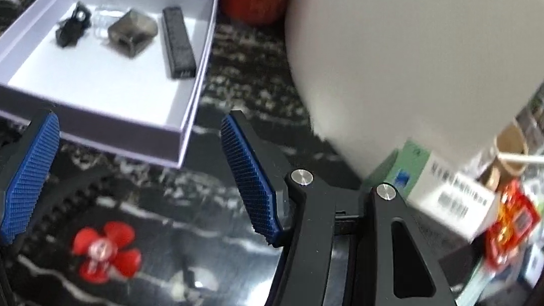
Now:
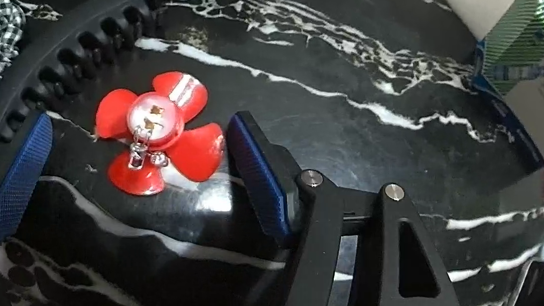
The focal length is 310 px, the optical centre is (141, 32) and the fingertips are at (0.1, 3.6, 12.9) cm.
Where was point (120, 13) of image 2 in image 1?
[87, 186]
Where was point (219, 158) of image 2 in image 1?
[138, 268]
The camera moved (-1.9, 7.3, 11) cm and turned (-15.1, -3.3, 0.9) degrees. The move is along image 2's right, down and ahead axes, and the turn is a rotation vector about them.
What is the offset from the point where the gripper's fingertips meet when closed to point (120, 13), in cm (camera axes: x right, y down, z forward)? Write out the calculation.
In image 1: (87, 186)
Lens distortion: too large to triangulate
Estimated depth ≈ 14.6 cm
Right of the camera = (x − centre x) × depth ÷ focal length = (120 − 141) × 14.6 ÷ 310 = -1.0 cm
Down from the camera = (y − centre y) × depth ÷ focal length = (13 − 32) × 14.6 ÷ 310 = -0.9 cm
From the fingertips = (right, down, depth) − fingertips = (-1.0, -0.9, 14.6) − (0.1, 3.6, 12.9) = (-1.1, -4.5, 1.7) cm
Between the fingers? no
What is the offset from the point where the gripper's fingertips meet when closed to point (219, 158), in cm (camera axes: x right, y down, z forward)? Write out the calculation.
In image 1: (138, 268)
Lens distortion: too large to triangulate
Estimated depth ≈ 11.4 cm
Right of the camera ≈ 3.1 cm
Down from the camera ≈ 5.1 cm
From the fingertips = (right, down, depth) − fingertips = (3.1, 5.1, 11.4) − (0.1, 3.6, 12.9) = (3.0, 1.5, -1.5) cm
Between the fingers? maybe
